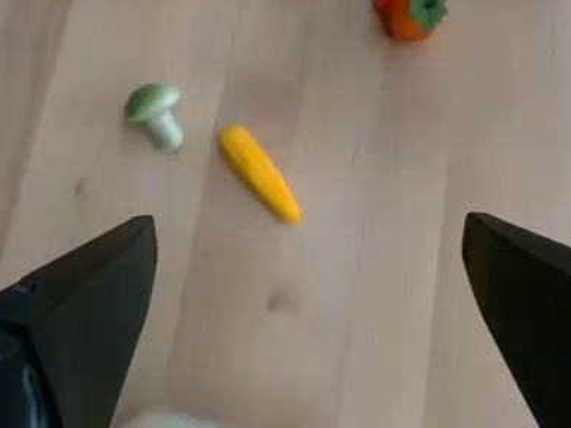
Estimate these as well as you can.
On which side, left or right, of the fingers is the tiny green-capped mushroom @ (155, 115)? Left
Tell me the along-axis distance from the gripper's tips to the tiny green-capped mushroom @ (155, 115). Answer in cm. 15.2 cm
